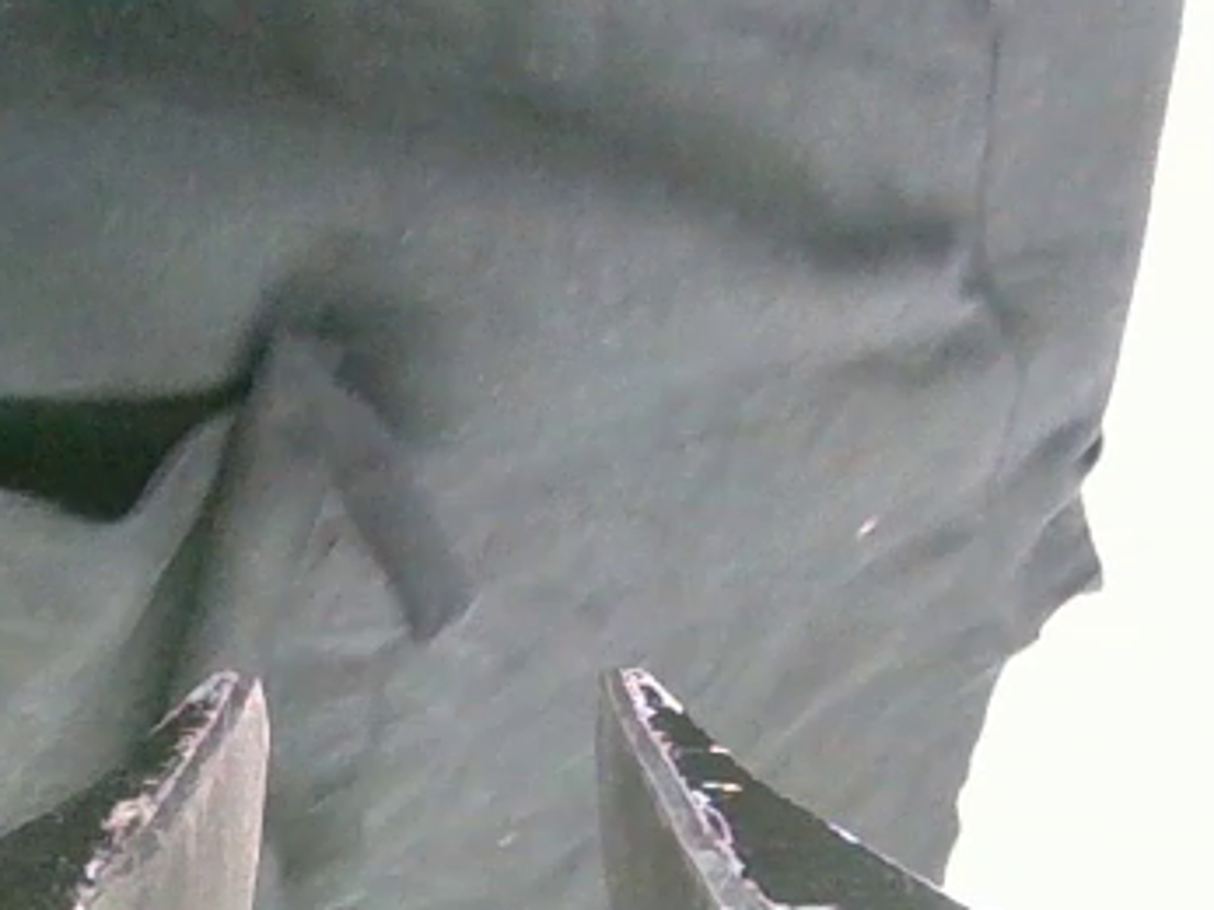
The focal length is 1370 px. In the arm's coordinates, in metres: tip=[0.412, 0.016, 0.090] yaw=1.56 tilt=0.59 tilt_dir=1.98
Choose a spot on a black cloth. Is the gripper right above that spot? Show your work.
Black cloth: at (421, 204)
Where the gripper would land: (201, 445)
Offset right in the picture: about 0.032 m
Offset up in the picture: about 0.030 m
Picture right, in the arm's axes = (cos(yaw), sin(yaw)) = (cos(1.56), sin(1.56)) = (0.011, 1.000)
Picture up, in the arm's axes = (-sin(yaw), cos(yaw)) = (-1.000, 0.011)
Move = offset right * picture right + offset up * picture up = 0.032 * (0.011, 1.000) + 0.030 * (-1.000, 0.011) = (-0.030, 0.032) m
Goal = tip + move = (0.412, 0.016) + (-0.030, 0.032) = (0.382, 0.048) m
Length of the move = sqrt((-0.030)^2 + 0.032^2) = 0.044 m
Lined up (within 0.02 m)? 0.044 >= 0.02, so no
